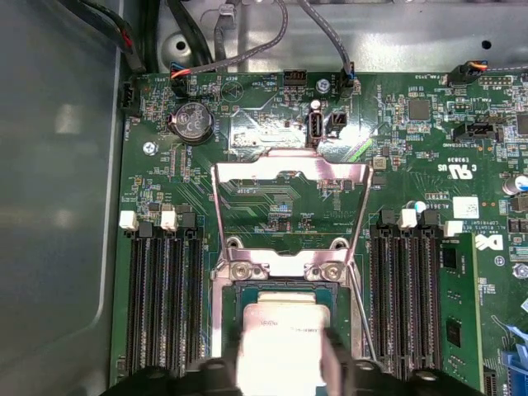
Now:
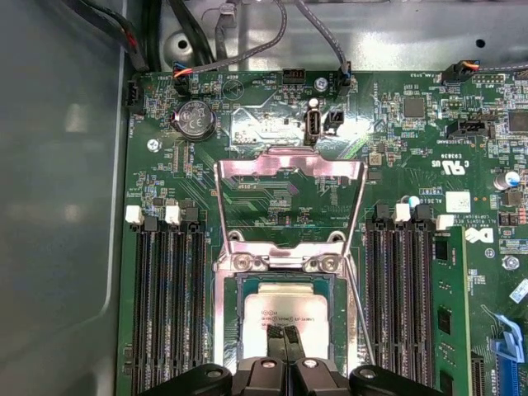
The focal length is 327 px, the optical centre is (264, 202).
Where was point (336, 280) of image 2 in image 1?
[339, 289]
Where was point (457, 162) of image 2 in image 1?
[464, 166]
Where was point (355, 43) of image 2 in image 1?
[358, 44]
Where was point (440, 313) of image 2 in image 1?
[449, 324]
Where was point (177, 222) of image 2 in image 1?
[173, 228]
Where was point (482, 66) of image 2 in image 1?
[490, 66]
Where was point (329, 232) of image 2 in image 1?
[332, 238]
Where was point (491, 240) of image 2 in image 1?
[500, 247]
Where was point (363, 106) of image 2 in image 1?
[366, 109]
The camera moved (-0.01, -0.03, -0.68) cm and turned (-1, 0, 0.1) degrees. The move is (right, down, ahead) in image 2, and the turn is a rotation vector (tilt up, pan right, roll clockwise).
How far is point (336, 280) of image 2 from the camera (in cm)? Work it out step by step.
In image 1: (339, 289)
Lens distortion: small
With the camera's turn undone = (339, 289) rotated by (1, 0, -0.1) degrees = (339, 283)
Disparity in x = 339 − 336 = 3 px, too small to triangulate
Depth ≈ 17.2 cm
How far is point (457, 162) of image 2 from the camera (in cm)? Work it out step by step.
In image 1: (464, 166)
Lens distortion: small
With the camera's turn undone = (464, 166) rotated by (1, 0, -0.1) degrees = (464, 160)
Disparity in x = 464 − 457 = 7 px, too small to triangulate
Depth ≈ 17.8 cm
